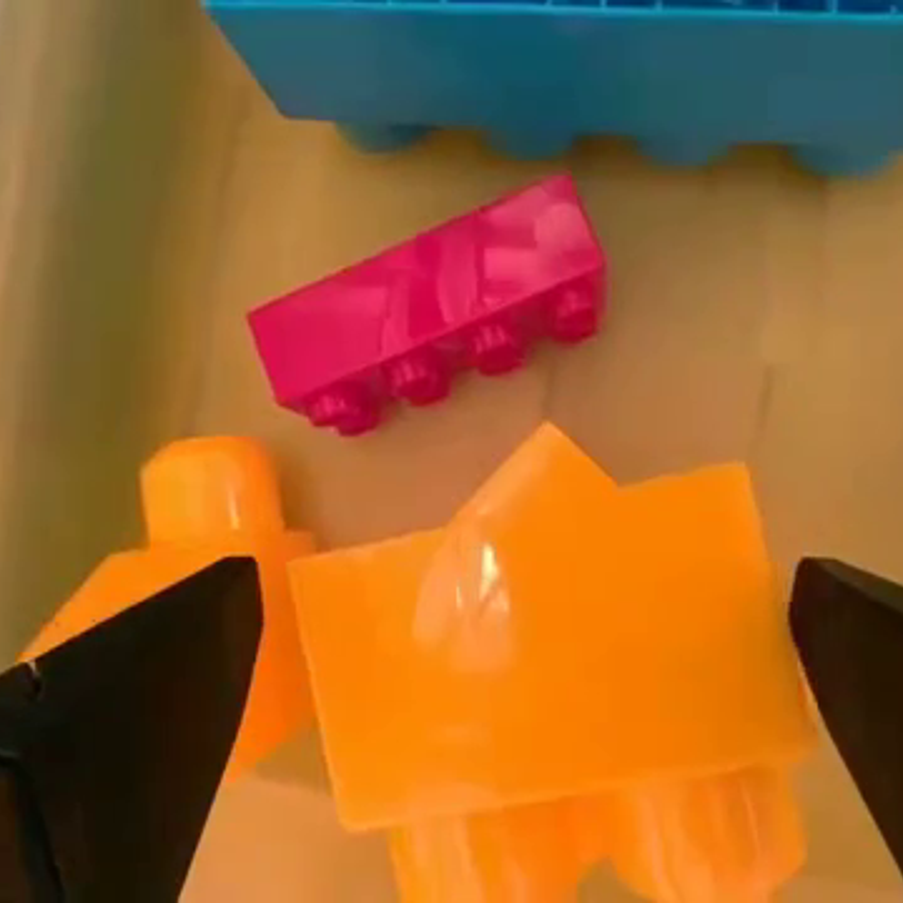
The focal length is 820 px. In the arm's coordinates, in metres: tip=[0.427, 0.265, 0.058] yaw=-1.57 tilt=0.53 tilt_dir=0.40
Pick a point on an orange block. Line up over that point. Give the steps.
Orange block: pixel (530, 625)
Spot straight below the gripper: (536, 600)
Offset right in the picture: about 0.000 m
Offset up in the picture: about -0.003 m
Picture right, in the arm's axes = (cos(yaw), sin(yaw)) = (cos(-1.57), sin(-1.57)) = (0.001, -1.000)
Picture up, in the arm's axes = (-sin(yaw), cos(yaw)) = (1.000, 0.001)
Move = offset right * picture right + offset up * picture up = 0.000 * (0.001, -1.000) + (-0.003) * (1.000, 0.001) = (-0.003, 0.000) m
New position = tip + move = (0.427, 0.265) + (-0.003, 0.000) = (0.424, 0.265) m
Distance to move = sqrt((-0.003)^2 + 0.000^2) = 0.003 m
Lined up to begin with (within 0.02 m)? 0.003 < 0.02, so yes
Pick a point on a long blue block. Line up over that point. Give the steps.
Long blue block: pixel (630, 61)
Spot straight below the gripper: (536, 600)
Offset right in the picture: about 0.015 m
Offset up in the picture: about 0.084 m
Picture right, in the arm's axes = (cos(yaw), sin(yaw)) = (cos(-1.57), sin(-1.57)) = (0.001, -1.000)
Picture up, in the arm's axes = (-sin(yaw), cos(yaw)) = (1.000, 0.001)
Move = offset right * picture right + offset up * picture up = 0.015 * (0.001, -1.000) + 0.084 * (1.000, 0.001) = (0.084, -0.015) m
New position = tip + move = (0.427, 0.265) + (0.084, -0.015) = (0.511, 0.250) m
Distance to move = sqrt(0.084^2 + (-0.015)^2) = 0.085 m
Lined up to begin with (within 0.02 m)? 0.085 >= 0.02, so no
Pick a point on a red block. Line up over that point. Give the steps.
Red block: pixel (435, 299)
Spot straight below the gripper: (536, 600)
Offset right in the picture: about -0.020 m
Offset up in the picture: about 0.052 m
Picture right, in the arm's axes = (cos(yaw), sin(yaw)) = (cos(-1.57), sin(-1.57)) = (0.001, -1.000)
Picture up, in the arm's axes = (-sin(yaw), cos(yaw)) = (1.000, 0.001)
Move = offset right * picture right + offset up * picture up = -0.020 * (0.001, -1.000) + 0.052 * (1.000, 0.001) = (0.052, 0.020) m
New position = tip + move = (0.427, 0.265) + (0.052, 0.020) = (0.479, 0.285) m
Distance to move = sqrt(0.052^2 + 0.020^2) = 0.056 m
Lined up to begin with (within 0.02 m)? 0.056 >= 0.02, so no
